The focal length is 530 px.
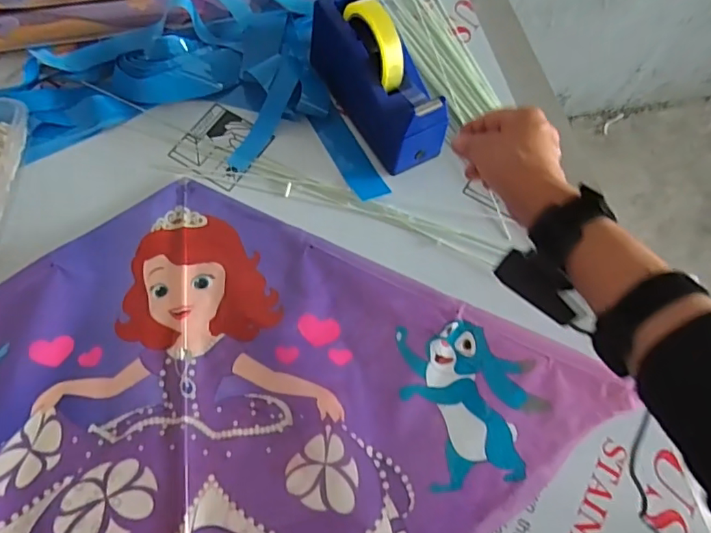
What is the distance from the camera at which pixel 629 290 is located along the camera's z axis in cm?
32.4

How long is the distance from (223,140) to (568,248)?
0.420 m

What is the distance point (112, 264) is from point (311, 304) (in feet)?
0.696

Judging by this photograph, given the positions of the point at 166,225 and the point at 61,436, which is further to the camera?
the point at 166,225

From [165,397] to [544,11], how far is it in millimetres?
890

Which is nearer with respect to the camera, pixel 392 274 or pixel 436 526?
pixel 436 526

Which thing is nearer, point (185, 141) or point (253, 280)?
point (253, 280)

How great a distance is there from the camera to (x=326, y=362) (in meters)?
0.524

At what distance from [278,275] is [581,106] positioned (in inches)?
38.91

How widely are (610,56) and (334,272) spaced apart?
882mm

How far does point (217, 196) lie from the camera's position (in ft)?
1.930

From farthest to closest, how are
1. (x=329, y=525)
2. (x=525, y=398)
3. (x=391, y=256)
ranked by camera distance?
(x=391, y=256) > (x=525, y=398) > (x=329, y=525)

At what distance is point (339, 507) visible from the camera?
1.549ft

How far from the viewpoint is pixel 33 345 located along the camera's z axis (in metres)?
0.501

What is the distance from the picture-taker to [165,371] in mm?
507

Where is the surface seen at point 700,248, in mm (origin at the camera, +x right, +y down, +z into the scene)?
(747, -39, 1183)

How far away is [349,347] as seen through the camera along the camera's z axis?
53.4 cm

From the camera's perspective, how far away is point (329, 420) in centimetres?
50.1

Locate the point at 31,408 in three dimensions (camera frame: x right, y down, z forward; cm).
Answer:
(-30.1, 13.2, 47.8)

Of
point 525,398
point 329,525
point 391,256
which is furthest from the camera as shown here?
point 391,256

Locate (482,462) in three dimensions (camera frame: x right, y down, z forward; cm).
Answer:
(11.7, 18.2, 50.0)

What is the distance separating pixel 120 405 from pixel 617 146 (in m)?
1.198

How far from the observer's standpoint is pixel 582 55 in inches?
42.43
